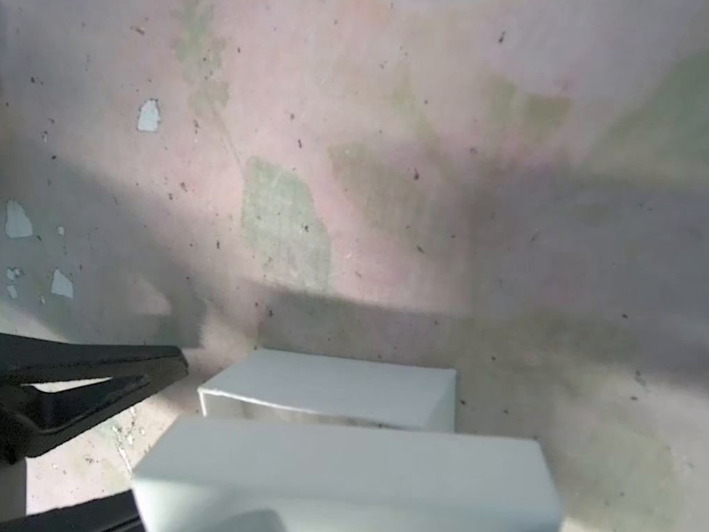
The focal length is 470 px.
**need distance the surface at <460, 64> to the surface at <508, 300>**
About 59 millimetres

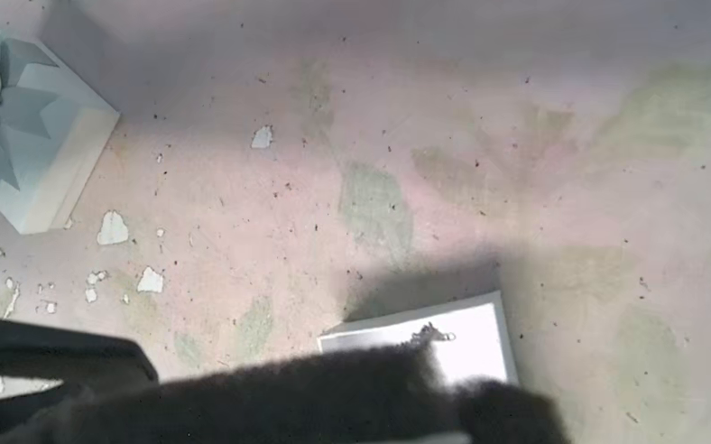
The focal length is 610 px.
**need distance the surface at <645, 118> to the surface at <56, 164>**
About 263 millimetres

